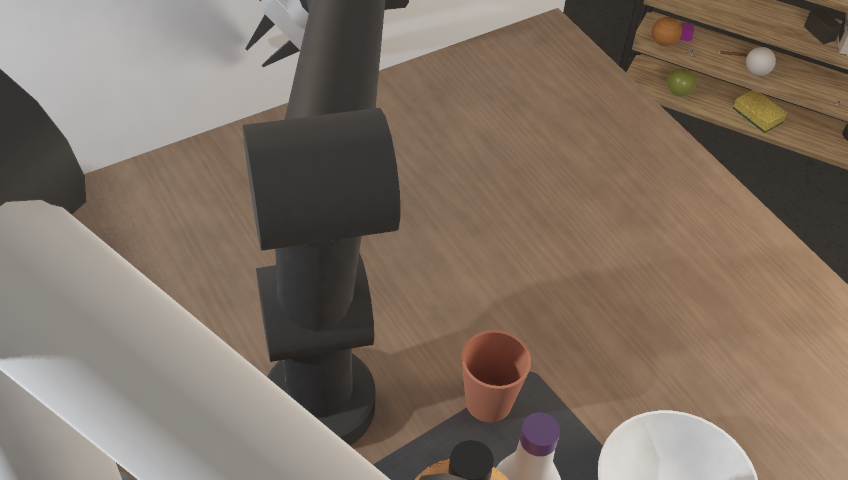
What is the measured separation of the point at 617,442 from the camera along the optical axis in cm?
105.7

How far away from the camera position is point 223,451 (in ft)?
1.632

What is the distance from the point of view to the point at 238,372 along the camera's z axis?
518 mm

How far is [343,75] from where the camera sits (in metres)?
0.785

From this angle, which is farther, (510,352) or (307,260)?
(510,352)

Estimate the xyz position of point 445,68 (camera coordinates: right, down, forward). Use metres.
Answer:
(0.030, -0.237, 1.457)

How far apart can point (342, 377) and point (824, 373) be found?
0.537m

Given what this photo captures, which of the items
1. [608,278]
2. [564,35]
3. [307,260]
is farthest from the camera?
[564,35]

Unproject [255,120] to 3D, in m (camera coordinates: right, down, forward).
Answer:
(-0.220, -0.156, 1.374)

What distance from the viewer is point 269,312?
0.916 metres

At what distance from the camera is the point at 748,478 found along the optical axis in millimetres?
1033

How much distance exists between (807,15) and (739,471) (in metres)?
1.666

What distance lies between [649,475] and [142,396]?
69.4cm

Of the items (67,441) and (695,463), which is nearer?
(67,441)

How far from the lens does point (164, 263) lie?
1.215 m

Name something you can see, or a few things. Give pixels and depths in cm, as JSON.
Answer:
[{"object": "cup", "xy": [494, 368], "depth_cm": 110.8}]

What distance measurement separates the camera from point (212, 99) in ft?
4.347

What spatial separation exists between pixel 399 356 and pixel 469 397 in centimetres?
10.7
